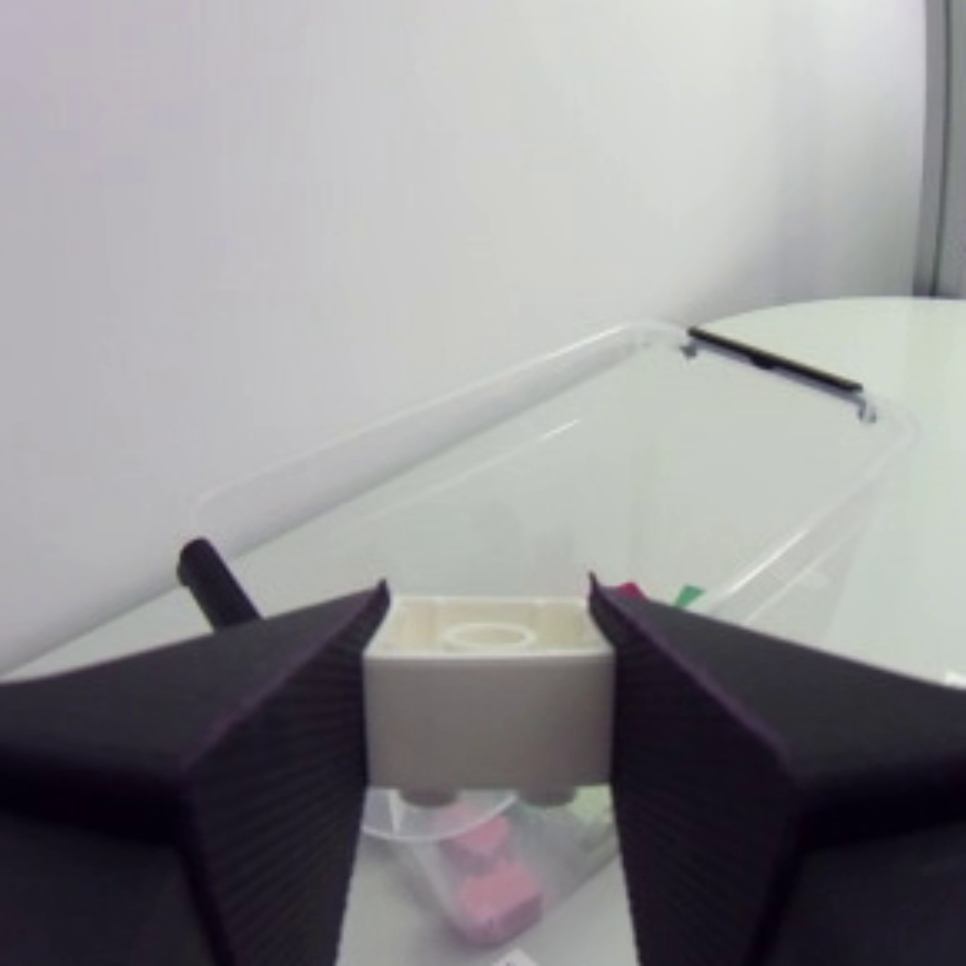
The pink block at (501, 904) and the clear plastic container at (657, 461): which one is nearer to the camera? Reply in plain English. Of the two, the pink block at (501, 904) and the clear plastic container at (657, 461), the one nearest the camera is the pink block.
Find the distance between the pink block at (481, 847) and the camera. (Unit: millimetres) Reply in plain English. The pink block at (481, 847) appears at a camera distance of 222 millimeters.
